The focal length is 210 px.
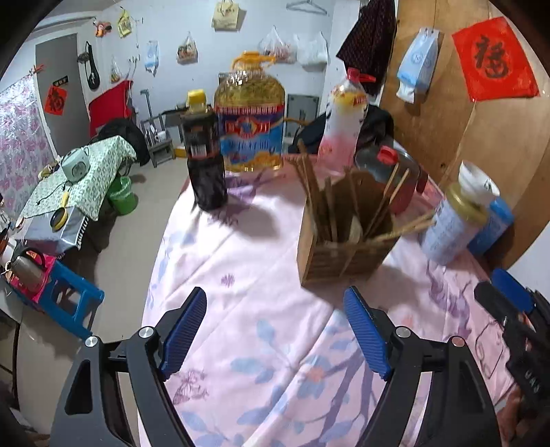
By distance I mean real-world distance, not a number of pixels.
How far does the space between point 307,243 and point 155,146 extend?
2.171 meters

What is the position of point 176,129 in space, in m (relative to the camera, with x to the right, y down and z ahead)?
(-1.201, -1.254, 2.129)

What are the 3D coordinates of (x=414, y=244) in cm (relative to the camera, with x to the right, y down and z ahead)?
(33.8, 2.7, 44.0)

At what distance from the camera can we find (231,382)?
0.817 ft

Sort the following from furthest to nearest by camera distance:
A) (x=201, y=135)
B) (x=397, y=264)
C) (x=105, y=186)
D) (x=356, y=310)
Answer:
(x=105, y=186)
(x=397, y=264)
(x=201, y=135)
(x=356, y=310)

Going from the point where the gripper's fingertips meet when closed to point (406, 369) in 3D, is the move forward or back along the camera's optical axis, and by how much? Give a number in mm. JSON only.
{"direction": "back", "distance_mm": 78}

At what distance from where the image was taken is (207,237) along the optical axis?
16.61 inches

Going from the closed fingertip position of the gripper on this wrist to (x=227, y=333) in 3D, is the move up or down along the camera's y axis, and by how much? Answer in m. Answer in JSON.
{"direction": "down", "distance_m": 0.122}

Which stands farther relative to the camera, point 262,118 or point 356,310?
point 262,118

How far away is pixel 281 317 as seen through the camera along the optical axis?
326mm

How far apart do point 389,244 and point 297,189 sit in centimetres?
29.2

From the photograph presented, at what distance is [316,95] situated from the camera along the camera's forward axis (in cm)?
203.9

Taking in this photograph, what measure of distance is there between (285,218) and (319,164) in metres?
0.222

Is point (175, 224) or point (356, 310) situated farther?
point (175, 224)

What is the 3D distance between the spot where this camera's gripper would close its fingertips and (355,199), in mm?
209

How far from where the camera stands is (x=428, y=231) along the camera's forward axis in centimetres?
41.5

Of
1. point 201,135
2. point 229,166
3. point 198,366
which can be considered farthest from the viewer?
point 229,166

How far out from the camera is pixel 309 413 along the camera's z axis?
22.3 centimetres

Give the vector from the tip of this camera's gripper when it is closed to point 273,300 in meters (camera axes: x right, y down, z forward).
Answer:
(-0.004, 0.077, 0.214)

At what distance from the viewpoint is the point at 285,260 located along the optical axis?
15.72 inches

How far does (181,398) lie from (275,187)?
49.0 centimetres

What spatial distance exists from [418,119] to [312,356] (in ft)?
3.315

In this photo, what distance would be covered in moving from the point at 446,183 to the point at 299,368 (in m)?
0.820

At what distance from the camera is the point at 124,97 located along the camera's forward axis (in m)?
1.542

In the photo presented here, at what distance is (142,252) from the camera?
123.2cm

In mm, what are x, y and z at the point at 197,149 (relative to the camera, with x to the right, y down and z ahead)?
(-148, -158, 358)

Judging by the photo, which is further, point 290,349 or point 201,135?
point 201,135
